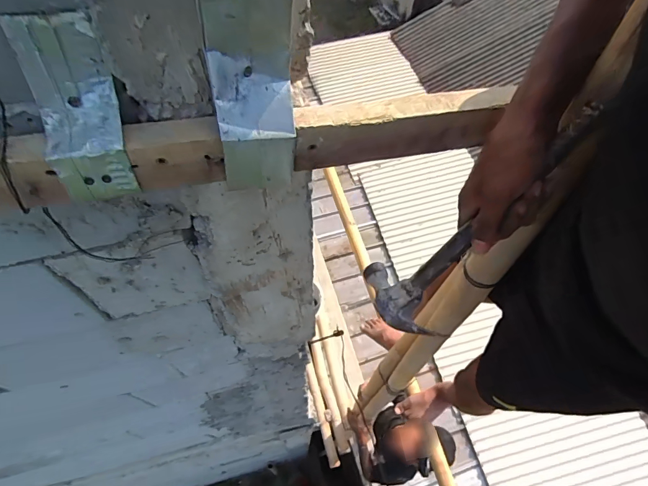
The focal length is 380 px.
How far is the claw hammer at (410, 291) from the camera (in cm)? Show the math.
Opposite edges: (364, 280), (607, 111)
Real size parallel to the image plane ≈ 29.6 cm
Size in the image = √((607 − 364)² + (280 − 111)²) = 296 px
Distance = focal length × real size ÷ size in the image = 380 × 29.6 ÷ 296 = 38.0 cm
